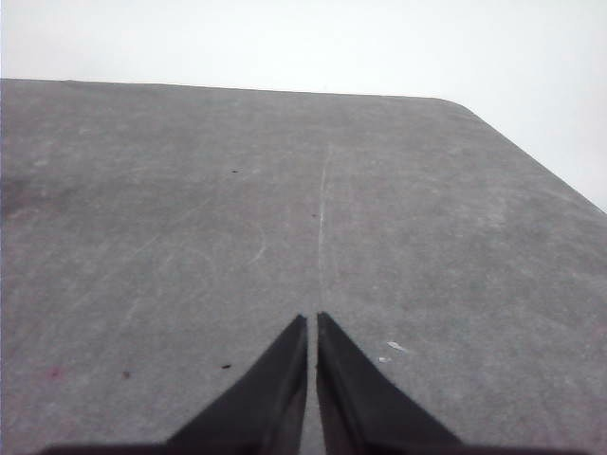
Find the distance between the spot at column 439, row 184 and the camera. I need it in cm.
46.0 centimetres, roughly.
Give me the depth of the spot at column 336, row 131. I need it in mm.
It's roughly 564 millimetres from the lens.
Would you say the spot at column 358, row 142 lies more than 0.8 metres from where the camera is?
no
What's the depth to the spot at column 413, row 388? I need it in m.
Depth: 0.243 metres.
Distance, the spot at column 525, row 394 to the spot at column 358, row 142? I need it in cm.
Approximately 36.0 centimetres.
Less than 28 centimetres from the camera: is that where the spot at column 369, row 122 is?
no
